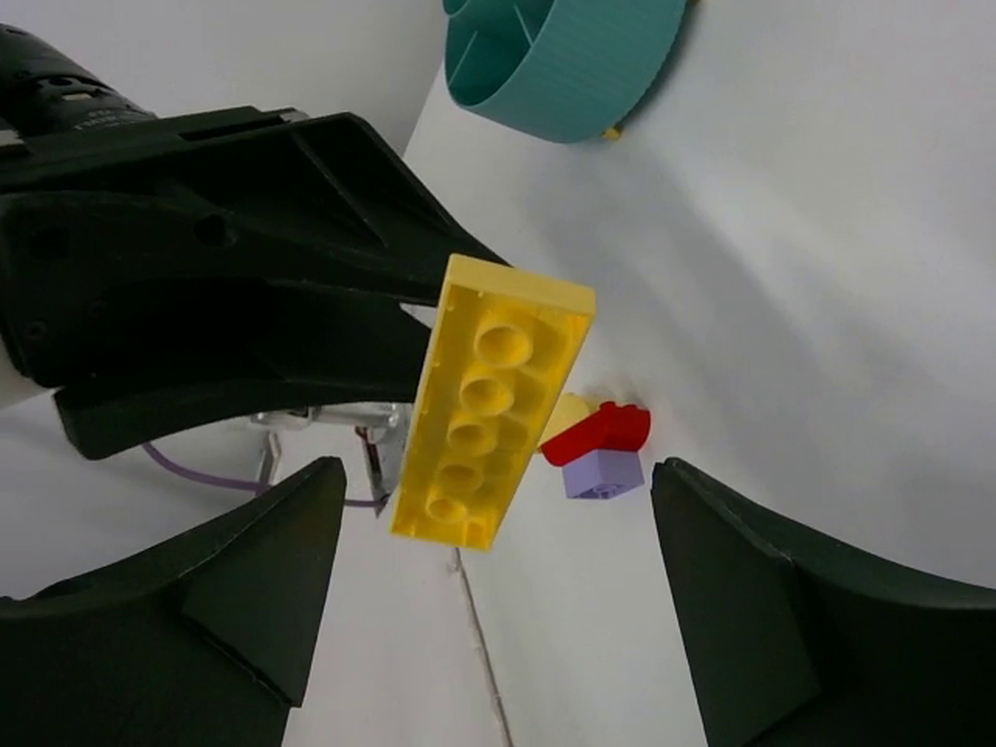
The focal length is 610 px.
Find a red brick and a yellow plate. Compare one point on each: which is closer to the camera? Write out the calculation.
Red brick: pixel (599, 431), depth ≈ 32.9 cm
Yellow plate: pixel (490, 402), depth ≈ 14.7 cm
Compare the depths: 14.7 < 32.9
Closer: yellow plate
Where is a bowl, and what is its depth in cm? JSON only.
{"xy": [561, 70], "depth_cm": 32.9}
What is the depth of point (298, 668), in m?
0.115
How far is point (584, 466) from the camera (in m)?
0.338
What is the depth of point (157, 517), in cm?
127.8
